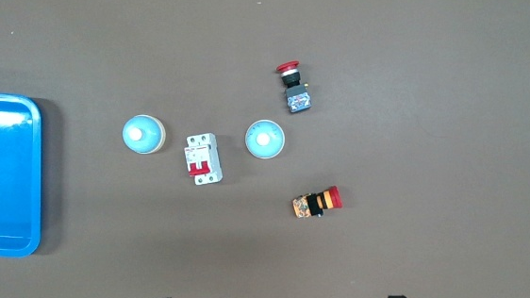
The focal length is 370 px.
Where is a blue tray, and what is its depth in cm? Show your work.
Location: (20, 112)
Opposite edges: (20, 95), (20, 256)
Size in the image = 256 − 95 = 161 px
Actual size ≈ 25.8 cm
Depth = focal length × actual size / size in the image = 370 × 25.8 / 161 = 59.3 cm
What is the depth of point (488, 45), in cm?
60.1
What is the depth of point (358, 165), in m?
0.616
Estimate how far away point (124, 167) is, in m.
0.612
